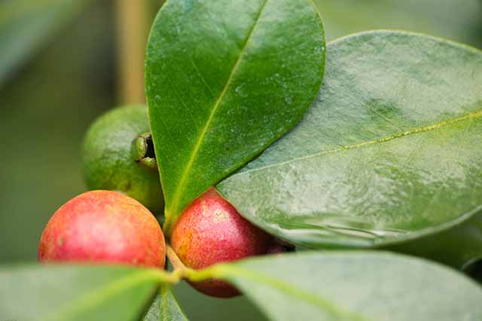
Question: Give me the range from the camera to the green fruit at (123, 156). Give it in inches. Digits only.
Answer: 8

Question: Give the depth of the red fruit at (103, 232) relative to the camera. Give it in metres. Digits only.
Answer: 0.18

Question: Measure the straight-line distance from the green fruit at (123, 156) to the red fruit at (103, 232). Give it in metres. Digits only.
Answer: 0.04

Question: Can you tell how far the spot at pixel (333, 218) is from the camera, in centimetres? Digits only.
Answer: 18

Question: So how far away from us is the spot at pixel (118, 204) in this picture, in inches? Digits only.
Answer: 7

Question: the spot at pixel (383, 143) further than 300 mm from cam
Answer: No.

